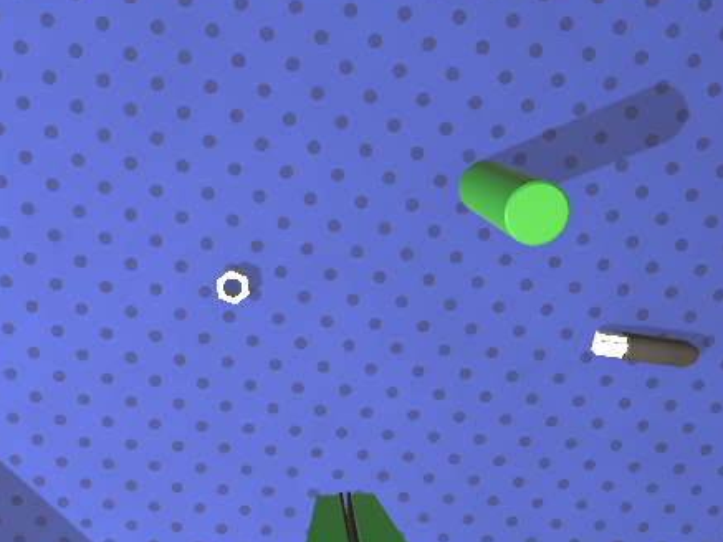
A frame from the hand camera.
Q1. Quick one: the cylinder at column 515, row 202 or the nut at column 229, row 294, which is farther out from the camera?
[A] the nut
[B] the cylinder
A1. [A]

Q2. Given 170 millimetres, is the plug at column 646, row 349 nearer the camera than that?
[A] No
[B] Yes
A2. [A]

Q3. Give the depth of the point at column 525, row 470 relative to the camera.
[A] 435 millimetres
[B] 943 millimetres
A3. [A]

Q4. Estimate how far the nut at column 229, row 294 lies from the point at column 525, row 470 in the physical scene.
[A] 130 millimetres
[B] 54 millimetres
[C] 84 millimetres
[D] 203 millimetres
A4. [D]

